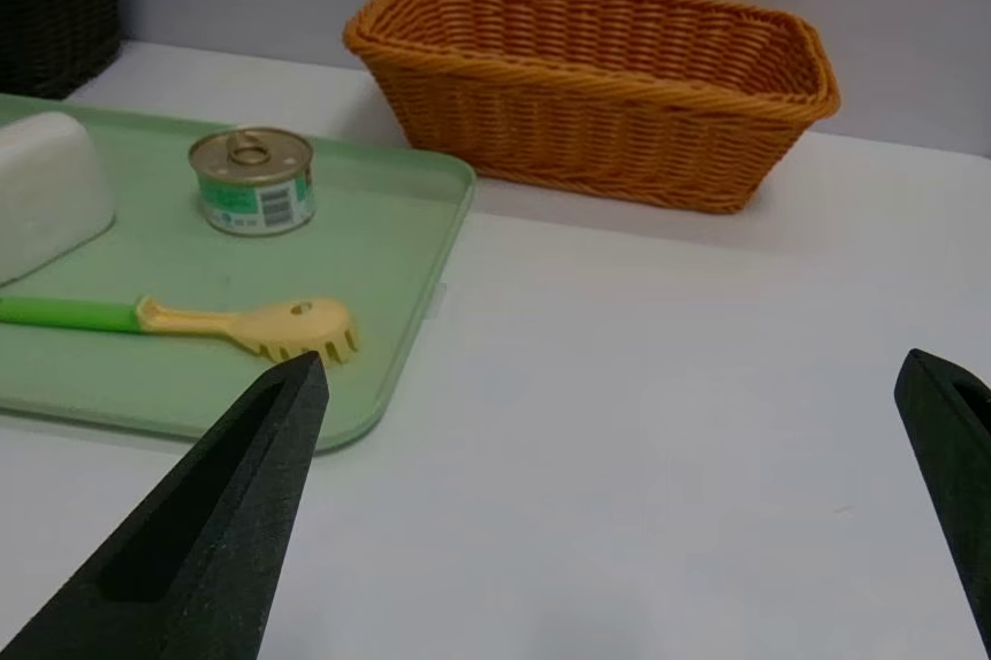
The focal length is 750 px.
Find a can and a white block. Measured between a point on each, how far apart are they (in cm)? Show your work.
Can: pixel (249, 159), depth ≈ 41.0 cm
White block: pixel (9, 199), depth ≈ 35.2 cm
Offset across the image ≈ 10.0 cm
Depth offset = 41.0 - 35.2 = 5.8 cm
Straight-line distance = √(offset across the image² + depth offset²) = √(10.0² + 5.8²) = 11.6 cm
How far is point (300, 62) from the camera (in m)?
0.617
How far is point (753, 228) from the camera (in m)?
0.476
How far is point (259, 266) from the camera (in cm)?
39.5
